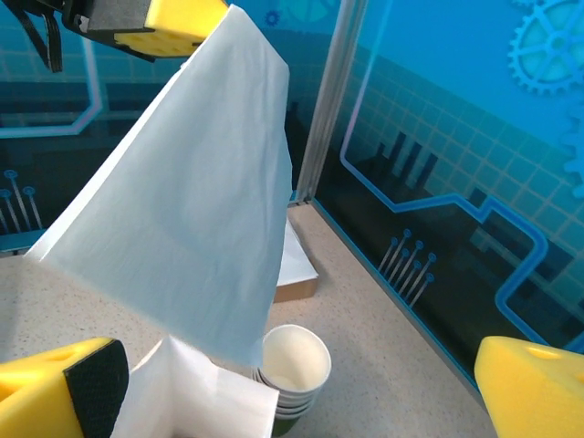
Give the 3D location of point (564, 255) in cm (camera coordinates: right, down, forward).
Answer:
(38.4, 4.6, 50.1)

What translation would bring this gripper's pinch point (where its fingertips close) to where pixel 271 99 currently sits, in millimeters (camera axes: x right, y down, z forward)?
(-14, -103, 107)

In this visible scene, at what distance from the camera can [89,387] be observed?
0.257ft

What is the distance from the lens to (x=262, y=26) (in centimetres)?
68.8

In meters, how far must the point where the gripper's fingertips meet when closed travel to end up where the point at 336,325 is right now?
0.615

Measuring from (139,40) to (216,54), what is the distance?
5.3 cm

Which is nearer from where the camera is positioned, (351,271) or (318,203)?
(351,271)

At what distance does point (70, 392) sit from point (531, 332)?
657mm

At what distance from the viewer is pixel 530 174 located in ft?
1.714

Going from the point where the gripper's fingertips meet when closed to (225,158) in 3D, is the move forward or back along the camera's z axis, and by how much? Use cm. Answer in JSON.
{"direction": "forward", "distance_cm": 8.1}

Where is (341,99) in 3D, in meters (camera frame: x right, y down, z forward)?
(0.115, -0.294, 0.849)

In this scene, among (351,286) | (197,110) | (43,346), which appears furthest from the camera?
(351,286)

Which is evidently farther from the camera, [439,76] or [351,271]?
[351,271]

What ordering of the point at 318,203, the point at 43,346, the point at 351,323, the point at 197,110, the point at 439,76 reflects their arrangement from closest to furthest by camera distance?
the point at 197,110
the point at 43,346
the point at 439,76
the point at 351,323
the point at 318,203

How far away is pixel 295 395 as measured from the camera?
1.301ft

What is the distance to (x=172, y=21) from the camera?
6.60 inches

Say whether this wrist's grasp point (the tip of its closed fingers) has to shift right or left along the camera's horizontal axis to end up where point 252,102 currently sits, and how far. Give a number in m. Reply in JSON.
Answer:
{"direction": "left", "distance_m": 0.023}

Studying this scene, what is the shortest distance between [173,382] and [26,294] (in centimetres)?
41.6

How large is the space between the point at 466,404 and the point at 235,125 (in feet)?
2.127

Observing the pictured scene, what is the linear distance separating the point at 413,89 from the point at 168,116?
2.078ft

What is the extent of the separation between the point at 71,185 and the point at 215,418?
0.567 meters

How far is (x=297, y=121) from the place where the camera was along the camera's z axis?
876 mm

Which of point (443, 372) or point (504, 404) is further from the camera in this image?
point (443, 372)

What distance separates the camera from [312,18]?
72.5cm

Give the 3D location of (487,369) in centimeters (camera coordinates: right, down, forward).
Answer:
(4.8, 3.6, 8.8)

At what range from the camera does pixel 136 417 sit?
32.2 cm

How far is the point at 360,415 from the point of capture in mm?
558
